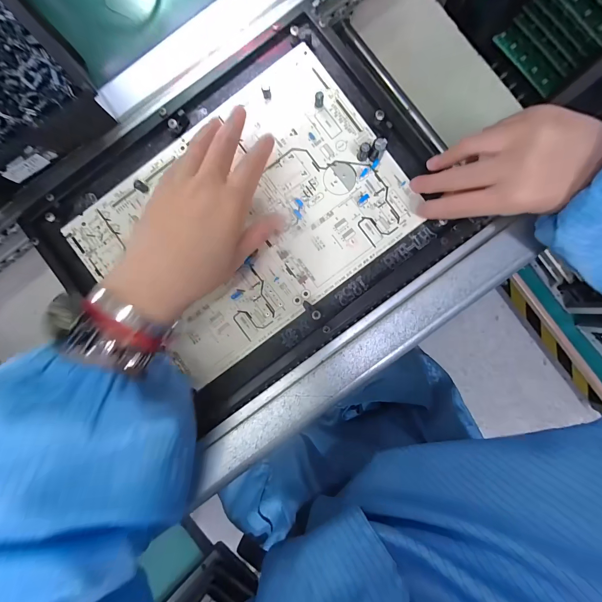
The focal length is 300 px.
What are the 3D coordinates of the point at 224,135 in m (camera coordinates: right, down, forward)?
(-0.054, -0.118, 0.213)

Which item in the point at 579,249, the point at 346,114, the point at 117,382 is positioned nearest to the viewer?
the point at 117,382

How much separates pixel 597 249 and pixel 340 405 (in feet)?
1.043

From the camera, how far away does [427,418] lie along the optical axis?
0.374 m

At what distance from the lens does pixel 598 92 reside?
45.5 centimetres

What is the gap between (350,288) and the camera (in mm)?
275

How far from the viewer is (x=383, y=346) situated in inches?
10.30

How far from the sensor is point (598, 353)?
0.841 m

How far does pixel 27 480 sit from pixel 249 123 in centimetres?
29.4

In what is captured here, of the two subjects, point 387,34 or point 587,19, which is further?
point 587,19

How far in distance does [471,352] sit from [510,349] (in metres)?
0.150

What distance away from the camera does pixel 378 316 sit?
26.6 centimetres

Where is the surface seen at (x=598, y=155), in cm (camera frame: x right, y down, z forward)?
(19.3, -9.4, 19.4)

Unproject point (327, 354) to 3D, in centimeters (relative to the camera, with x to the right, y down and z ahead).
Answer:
(2.3, 4.8, 26.8)

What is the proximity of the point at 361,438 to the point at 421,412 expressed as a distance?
0.084m

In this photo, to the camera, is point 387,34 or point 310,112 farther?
point 387,34

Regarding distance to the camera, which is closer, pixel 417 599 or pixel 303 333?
pixel 417 599

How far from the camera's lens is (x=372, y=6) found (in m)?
0.370

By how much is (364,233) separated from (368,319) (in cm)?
8.0

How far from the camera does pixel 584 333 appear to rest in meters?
0.846

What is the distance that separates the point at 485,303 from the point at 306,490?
0.927 m

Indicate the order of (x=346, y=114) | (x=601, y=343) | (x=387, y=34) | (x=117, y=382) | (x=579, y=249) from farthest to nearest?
(x=601, y=343), (x=387, y=34), (x=346, y=114), (x=579, y=249), (x=117, y=382)

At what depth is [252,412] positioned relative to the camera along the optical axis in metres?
0.267
